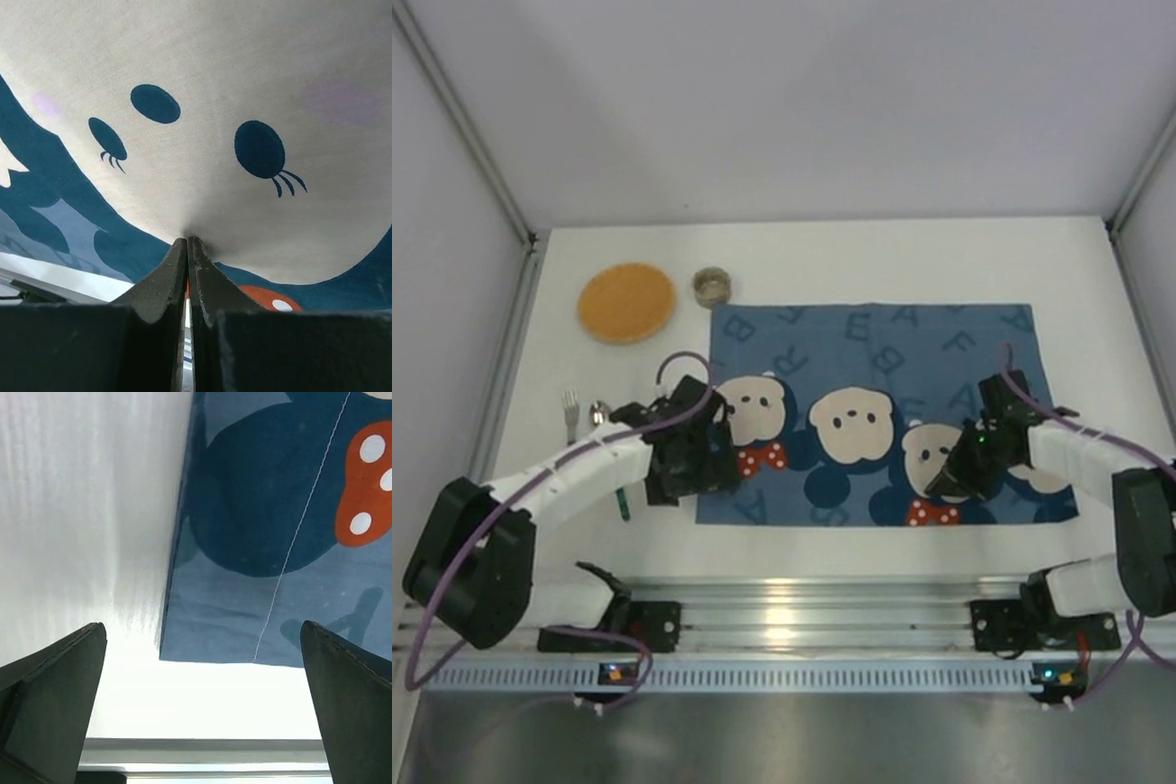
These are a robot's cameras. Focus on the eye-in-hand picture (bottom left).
Query: How far must the arm move sideways so the gripper is aligned with the placemat seen at (312, 547)? Round it.
Result: right 5 cm
Query: find the forward offset of the placemat seen at (312, 547) from the fingertips along the approach axis
Round it.
Result: 3 cm
